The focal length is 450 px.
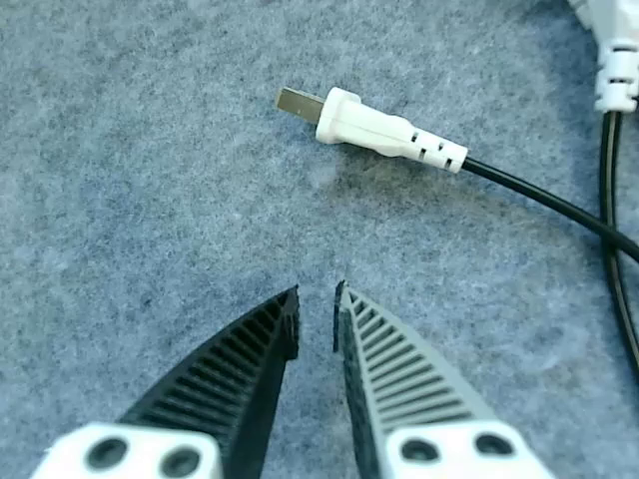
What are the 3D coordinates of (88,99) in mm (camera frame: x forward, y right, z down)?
(200, -102, -63)

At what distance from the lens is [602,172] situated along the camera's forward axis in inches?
5.60

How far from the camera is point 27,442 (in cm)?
17.8

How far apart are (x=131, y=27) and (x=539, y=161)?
0.585 ft

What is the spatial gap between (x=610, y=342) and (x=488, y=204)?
0.06 metres

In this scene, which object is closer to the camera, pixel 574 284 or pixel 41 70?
pixel 574 284

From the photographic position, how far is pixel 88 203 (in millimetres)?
191

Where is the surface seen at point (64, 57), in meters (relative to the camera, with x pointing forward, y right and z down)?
(0.208, -0.117, -0.085)

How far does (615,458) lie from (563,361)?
0.03 metres

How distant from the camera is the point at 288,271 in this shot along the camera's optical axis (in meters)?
0.17

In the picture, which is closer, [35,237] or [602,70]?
[602,70]

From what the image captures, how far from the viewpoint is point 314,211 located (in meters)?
0.17

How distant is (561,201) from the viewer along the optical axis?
0.14 meters

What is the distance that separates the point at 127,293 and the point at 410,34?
0.15 m

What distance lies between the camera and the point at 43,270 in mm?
190

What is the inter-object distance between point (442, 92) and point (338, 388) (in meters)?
0.11

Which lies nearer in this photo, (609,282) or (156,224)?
(609,282)

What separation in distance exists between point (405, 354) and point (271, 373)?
3.3 centimetres

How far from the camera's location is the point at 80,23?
21.0 cm

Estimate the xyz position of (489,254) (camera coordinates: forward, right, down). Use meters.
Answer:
(0.150, 0.057, 0.004)

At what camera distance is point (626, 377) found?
0.13 metres
